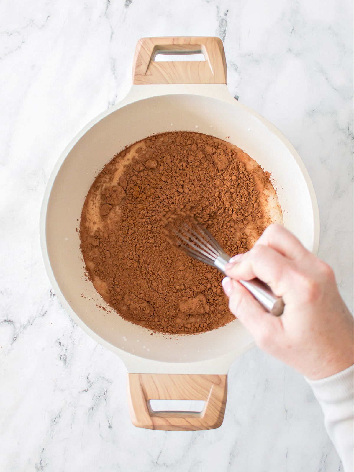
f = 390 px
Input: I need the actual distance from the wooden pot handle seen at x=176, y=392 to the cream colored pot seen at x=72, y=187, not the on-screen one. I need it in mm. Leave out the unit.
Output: 215
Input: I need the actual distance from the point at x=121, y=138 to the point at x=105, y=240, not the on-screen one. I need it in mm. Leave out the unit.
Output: 105
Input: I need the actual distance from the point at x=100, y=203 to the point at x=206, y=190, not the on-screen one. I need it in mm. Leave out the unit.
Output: 111
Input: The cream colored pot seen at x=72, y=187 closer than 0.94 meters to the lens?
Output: Yes
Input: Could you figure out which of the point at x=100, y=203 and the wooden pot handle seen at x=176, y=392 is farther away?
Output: point at x=100, y=203
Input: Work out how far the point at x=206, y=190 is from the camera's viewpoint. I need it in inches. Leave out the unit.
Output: 15.4
